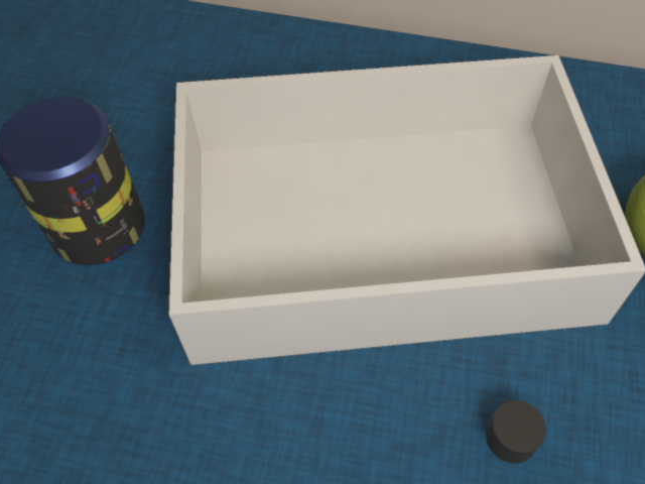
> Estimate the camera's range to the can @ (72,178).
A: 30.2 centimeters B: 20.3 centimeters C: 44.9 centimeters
C
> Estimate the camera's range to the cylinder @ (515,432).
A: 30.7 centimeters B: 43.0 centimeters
B
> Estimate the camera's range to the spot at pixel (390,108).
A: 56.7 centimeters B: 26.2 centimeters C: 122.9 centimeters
A
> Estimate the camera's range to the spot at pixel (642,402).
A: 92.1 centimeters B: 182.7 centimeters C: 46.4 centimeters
C
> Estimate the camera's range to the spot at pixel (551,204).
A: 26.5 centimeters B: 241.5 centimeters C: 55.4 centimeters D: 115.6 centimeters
C
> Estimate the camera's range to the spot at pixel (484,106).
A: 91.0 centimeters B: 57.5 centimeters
B
